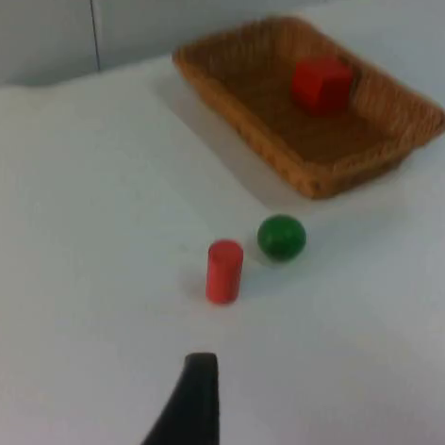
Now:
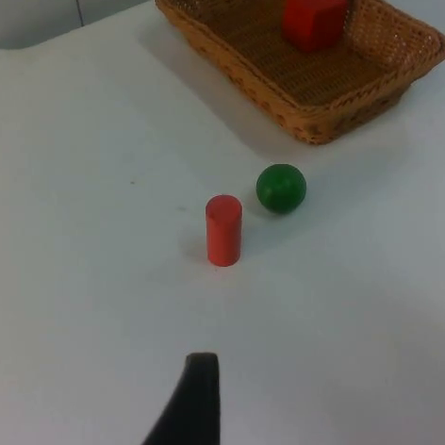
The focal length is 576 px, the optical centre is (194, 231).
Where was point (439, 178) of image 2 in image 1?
[434, 242]
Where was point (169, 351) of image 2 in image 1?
[161, 386]
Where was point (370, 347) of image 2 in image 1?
[361, 399]
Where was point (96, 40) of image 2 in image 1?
[113, 86]
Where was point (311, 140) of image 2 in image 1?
[313, 194]
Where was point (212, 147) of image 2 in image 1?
[217, 194]
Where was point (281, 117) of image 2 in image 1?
[285, 171]
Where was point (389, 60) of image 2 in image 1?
[392, 129]
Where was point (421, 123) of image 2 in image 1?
[419, 190]
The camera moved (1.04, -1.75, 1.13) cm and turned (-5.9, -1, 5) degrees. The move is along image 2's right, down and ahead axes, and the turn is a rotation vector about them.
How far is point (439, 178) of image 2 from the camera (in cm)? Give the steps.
Same point in image 1: (434, 242)
Lens distortion: small
Without the rotation = (434, 242) rotated by (5.9, 1, -5) degrees = (445, 161)
Shift in y = 161 - 178 = -17 px
Pixels from centre = 161 - 231 = -70 px
Depth = (focal length · move down - pixels from centre · move ahead) / shift = (576 · (-1.75) - (-70) · 1.13) / (-17) = (-1008 - (-79.1)) / (-17) = -928.9 / (-17) = 54.6 cm
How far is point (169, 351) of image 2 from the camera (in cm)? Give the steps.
Same point in image 1: (161, 386)
Lens distortion: small
Without the rotation = (161, 386) rotated by (5.9, 1, -5) degrees = (182, 326)
Shift in y = 326 - 351 = -25 px
Pixels from centre = 326 - 231 = 95 px
Depth = (focal length · move down - pixels from centre · move ahead) / shift = (576 · (-1.75) - 95 · 1.13) / (-25) = (-1008 - 107.35) / (-25) = -1115.35 / (-25) = 44.6 cm
